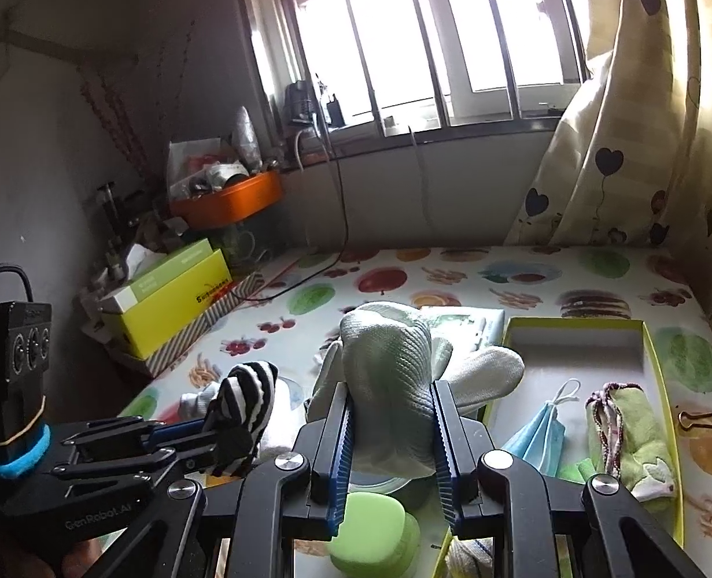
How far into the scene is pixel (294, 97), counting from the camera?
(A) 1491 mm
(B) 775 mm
B
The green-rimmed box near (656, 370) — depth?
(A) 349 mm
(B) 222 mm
B
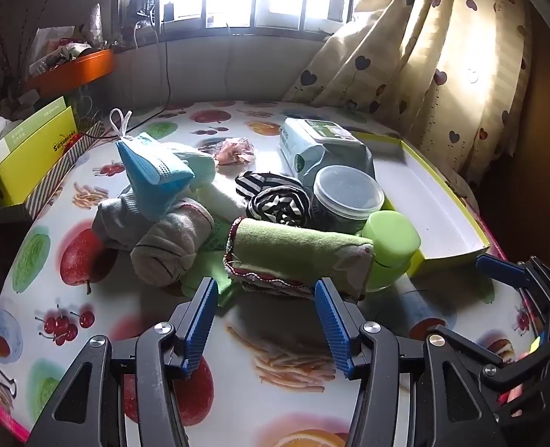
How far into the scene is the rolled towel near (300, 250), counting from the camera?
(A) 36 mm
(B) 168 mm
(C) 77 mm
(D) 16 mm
B
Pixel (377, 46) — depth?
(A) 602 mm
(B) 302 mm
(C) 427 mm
C
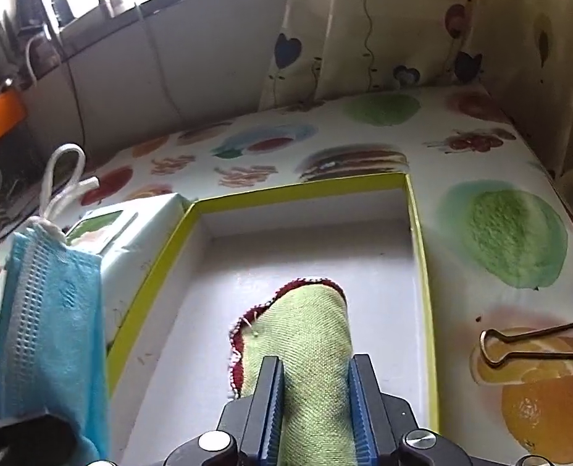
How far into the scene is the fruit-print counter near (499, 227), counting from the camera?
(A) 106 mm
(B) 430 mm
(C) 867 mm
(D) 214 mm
D
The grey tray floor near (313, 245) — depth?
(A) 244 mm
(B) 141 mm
A
